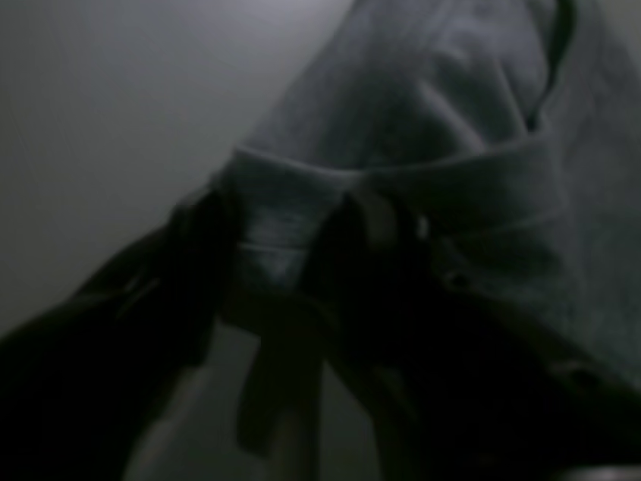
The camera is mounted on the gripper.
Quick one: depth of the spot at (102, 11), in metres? 0.097 metres
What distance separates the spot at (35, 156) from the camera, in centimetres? 8.8 centimetres
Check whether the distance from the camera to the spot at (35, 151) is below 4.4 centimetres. no
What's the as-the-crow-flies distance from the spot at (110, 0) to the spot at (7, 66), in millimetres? 30 millimetres
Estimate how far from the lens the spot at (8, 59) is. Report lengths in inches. 3.4 inches
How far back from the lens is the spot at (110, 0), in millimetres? 98 millimetres
